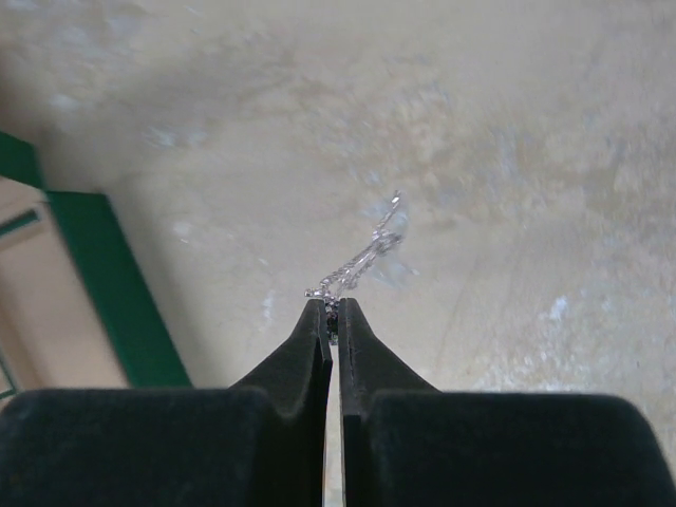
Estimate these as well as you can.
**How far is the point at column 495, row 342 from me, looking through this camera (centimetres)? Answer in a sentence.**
The camera sees the point at column 495, row 342 at a depth of 29.7 centimetres.

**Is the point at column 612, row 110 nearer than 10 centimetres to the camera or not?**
No.

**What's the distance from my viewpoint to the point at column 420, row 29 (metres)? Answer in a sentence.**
In this image, the depth of the point at column 420, row 29 is roughly 0.285 metres.

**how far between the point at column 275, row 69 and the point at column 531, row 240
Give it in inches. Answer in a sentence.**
Between the point at column 275, row 69 and the point at column 531, row 240, the distance is 7.7 inches.

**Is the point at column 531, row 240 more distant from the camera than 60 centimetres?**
No.

